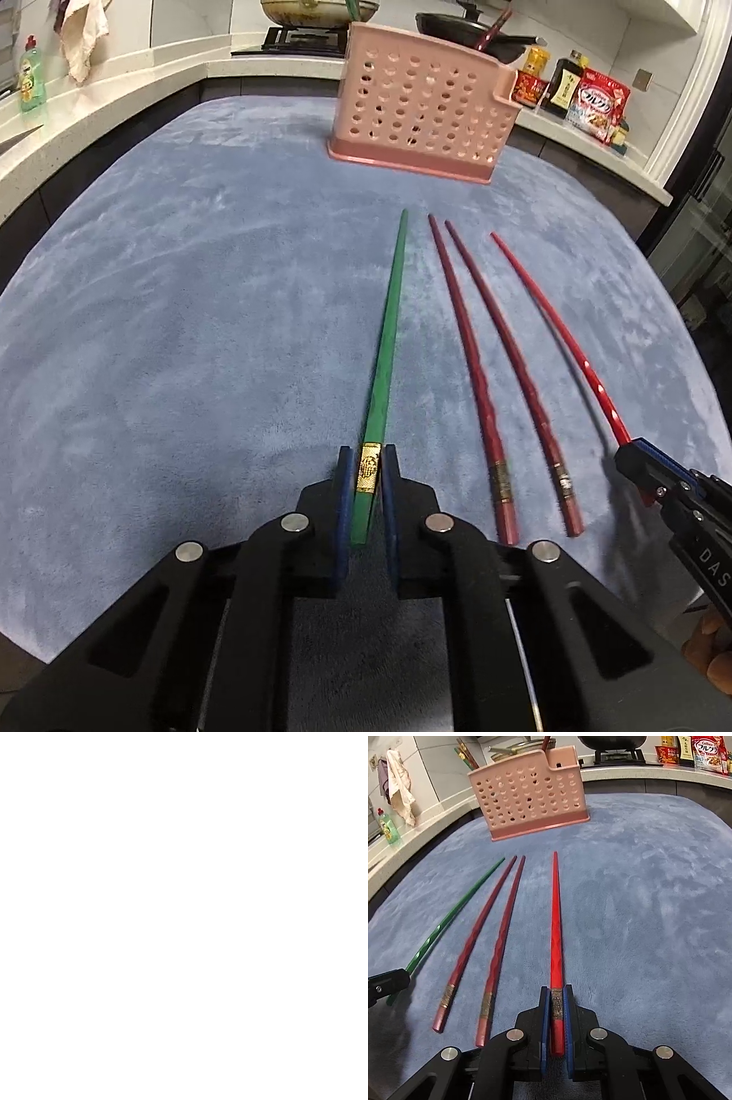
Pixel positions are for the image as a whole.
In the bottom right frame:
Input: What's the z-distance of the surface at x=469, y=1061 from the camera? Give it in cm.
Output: 5.9 cm
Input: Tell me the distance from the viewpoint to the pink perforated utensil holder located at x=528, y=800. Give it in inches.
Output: 12.6 in
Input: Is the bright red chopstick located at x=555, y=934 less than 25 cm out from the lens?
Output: Yes
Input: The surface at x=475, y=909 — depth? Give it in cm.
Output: 22.1 cm
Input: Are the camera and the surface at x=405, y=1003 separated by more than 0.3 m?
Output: No
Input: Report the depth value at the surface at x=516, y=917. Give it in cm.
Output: 19.6 cm
